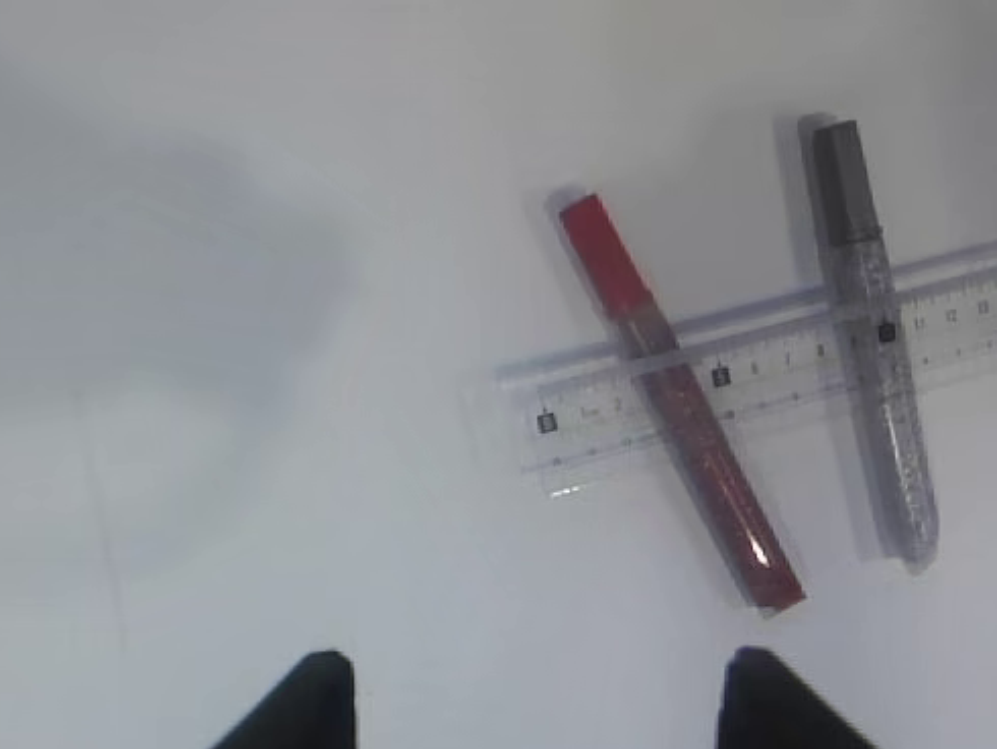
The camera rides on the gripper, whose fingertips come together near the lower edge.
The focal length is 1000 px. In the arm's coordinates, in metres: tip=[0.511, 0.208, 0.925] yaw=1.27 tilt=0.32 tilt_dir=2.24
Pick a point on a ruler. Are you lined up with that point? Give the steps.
Ruler: at (979, 306)
Spot straight below the gripper: (426, 514)
Error right in the image ~ 0.158 m
Error up in the image ~ 0.057 m
Image right, in the arm's axes = (cos(yaw), sin(yaw)) = (cos(1.27), sin(1.27)) = (0.296, 0.955)
Image up, in the arm's axes = (-sin(yaw), cos(yaw)) = (-0.955, 0.296)
Move = error right * image right + error up * image up = 0.158 * (0.296, 0.955) + 0.057 * (-0.955, 0.296) = (-0.008, 0.168) m
Goal = tip + move = (0.511, 0.208) + (-0.008, 0.168) = (0.503, 0.376) m
Distance to move = sqrt((-0.008)**2 + 0.168**2) = 0.168 m
Lined up (within 0.02 m)? 0.168 >= 0.02, so no
